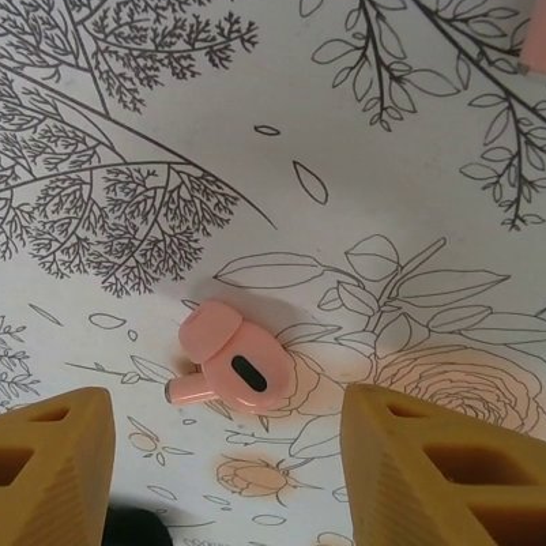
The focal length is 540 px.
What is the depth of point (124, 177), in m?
0.094
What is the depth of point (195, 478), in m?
0.144
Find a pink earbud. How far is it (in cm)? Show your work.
Position in the image: (248, 369)
Edge pixels: (185, 349), (292, 375)
Size in pixels = sqrt((292 - 185)**2 + (375 - 349)**2) = 110 px
Real size ~ 2.0 cm
Distance = focal length * real size / size in pixels = 540 * 2.0 / 110 = 9.8 cm
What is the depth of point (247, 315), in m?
0.106
